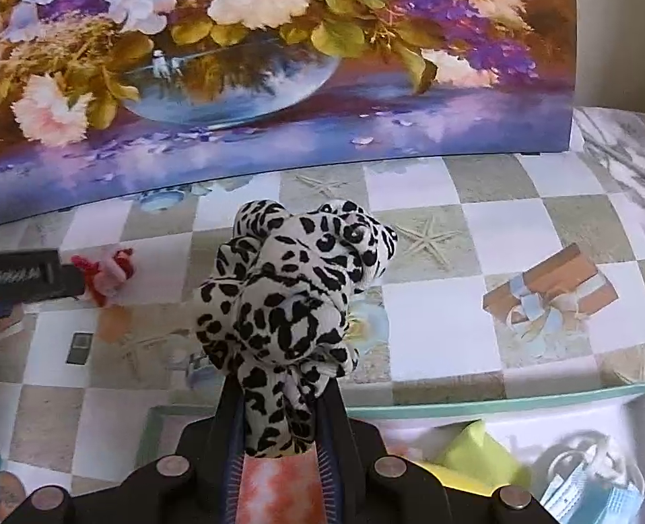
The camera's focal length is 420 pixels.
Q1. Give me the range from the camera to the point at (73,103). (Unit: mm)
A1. Depth: 280 mm.

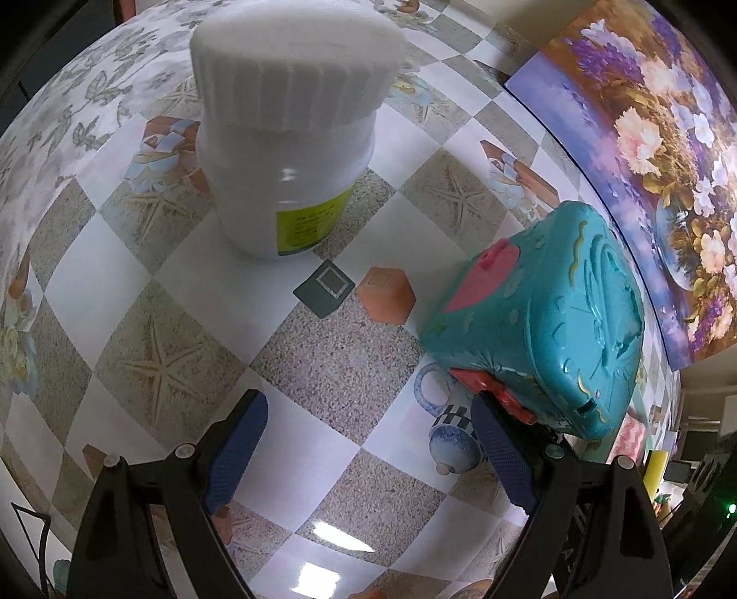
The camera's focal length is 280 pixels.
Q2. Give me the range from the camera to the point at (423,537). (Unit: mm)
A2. Depth: 131 mm.

